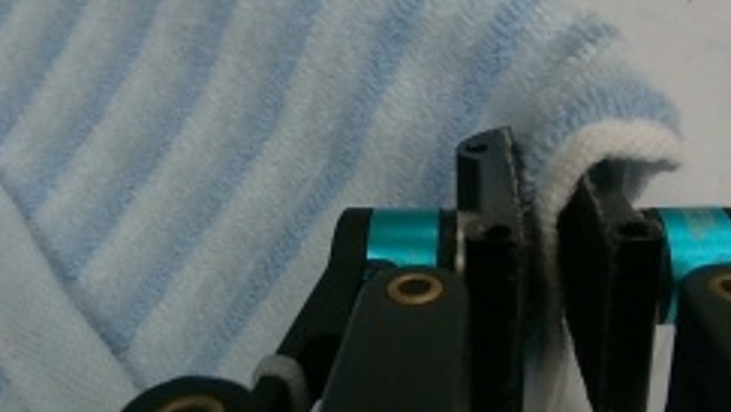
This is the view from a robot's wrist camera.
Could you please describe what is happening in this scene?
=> A black robotic gripper with teal accents has the edge of a striped, light blue and white cloth between its jaws. The fluffy cloth fills much of the view and lies on a pale surface.
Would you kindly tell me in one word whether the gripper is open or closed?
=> Closed
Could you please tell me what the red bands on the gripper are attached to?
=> The bands on the gripper are teal, not red, and they are attached to its black finger parts.
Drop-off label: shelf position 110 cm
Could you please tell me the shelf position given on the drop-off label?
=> The drop-off label gives the shelf position as 110 cm.
Which of these two is further from the camera: the point at <386, 97>, the point at <64, 55>? Reply in plain English.
=> Of the point at <386, 97> and the point at <64, 55>, the more remote from the camera is the point at <64, 55>.
